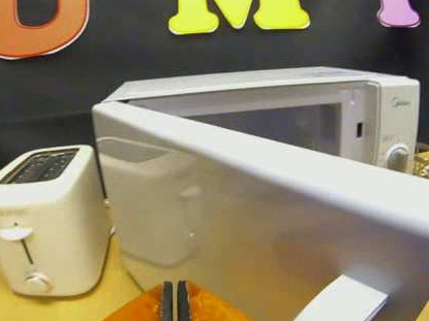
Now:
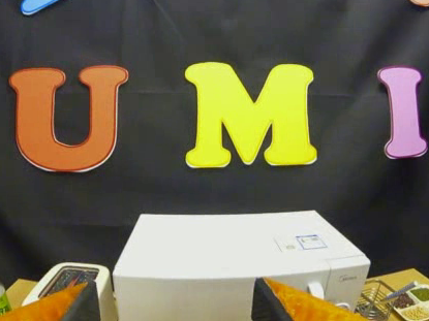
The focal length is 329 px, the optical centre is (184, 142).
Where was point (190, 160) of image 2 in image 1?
[174, 26]
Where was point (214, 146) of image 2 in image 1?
[199, 10]
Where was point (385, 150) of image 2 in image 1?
[378, 17]
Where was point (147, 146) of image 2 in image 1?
[123, 16]
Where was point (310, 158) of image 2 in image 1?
[303, 22]
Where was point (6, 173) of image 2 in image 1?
out of view
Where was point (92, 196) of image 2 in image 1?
[62, 81]
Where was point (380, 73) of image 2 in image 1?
out of view
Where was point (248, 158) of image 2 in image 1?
[237, 22]
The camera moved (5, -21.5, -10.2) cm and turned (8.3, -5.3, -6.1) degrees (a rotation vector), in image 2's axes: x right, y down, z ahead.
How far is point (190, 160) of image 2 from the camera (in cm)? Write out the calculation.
Same point in image 1: (174, 26)
Lens distortion: too large to triangulate
Depth ≈ 79.5 cm
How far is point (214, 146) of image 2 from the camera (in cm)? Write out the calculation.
Same point in image 1: (199, 10)
Lens distortion: too large to triangulate
Depth ≈ 79.8 cm
